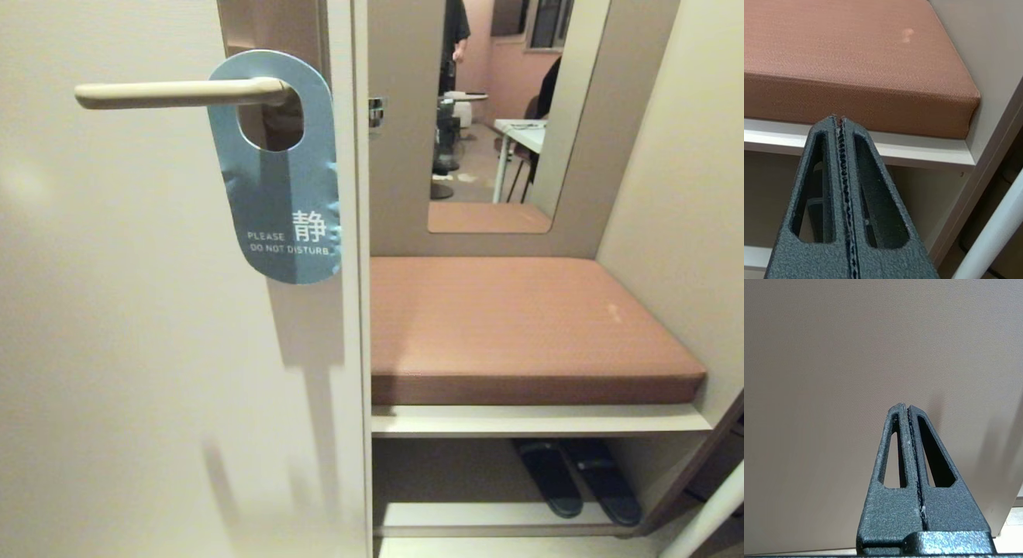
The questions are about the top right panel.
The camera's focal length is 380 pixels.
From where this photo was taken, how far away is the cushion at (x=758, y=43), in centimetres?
59
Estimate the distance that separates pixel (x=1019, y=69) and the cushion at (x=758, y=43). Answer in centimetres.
38
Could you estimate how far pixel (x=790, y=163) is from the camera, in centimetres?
99
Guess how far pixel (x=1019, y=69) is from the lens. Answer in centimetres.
54
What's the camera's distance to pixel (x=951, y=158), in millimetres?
631
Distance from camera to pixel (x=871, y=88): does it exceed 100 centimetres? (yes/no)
no
